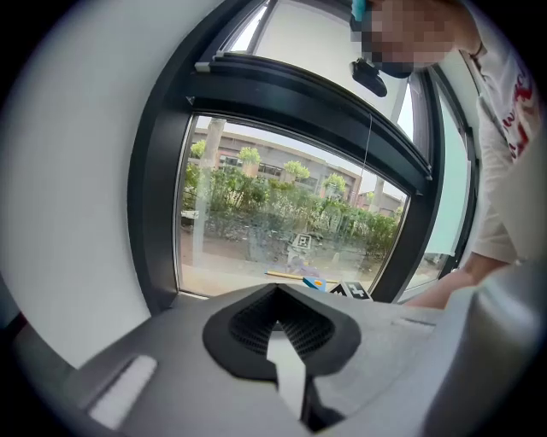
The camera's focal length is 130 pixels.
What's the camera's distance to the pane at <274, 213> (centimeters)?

37.2 cm, roughly.

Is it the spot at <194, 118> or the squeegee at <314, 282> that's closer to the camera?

Should be the spot at <194, 118>.

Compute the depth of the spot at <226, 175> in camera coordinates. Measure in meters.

It's about 0.325 m away.

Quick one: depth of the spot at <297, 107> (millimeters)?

About 215 mm from the camera.

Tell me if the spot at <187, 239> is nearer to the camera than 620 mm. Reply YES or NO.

YES

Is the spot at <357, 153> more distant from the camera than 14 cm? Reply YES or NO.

YES

